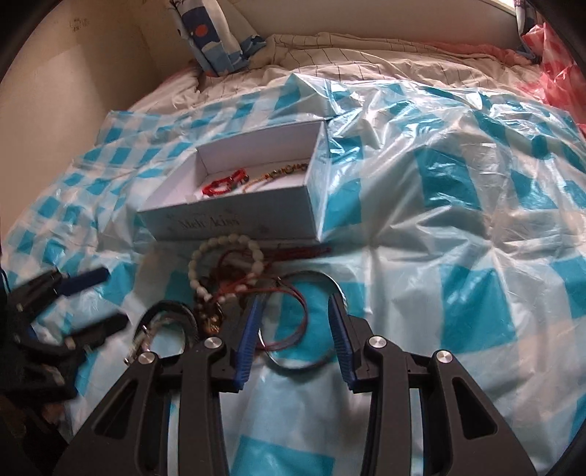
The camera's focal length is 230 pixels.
Measured from the camera, the spot at (217,377) is 6.4 centimeters away.
The spot at (443,318) is at a depth of 9.9 centimeters.
As for the spot at (304,137) and the spot at (374,103), the farther away is the spot at (374,103).
The depth of the spot at (238,234) is 17.9 centimeters.
For the spot at (217,316) versus the spot at (462,320), closer to the camera is the spot at (462,320).
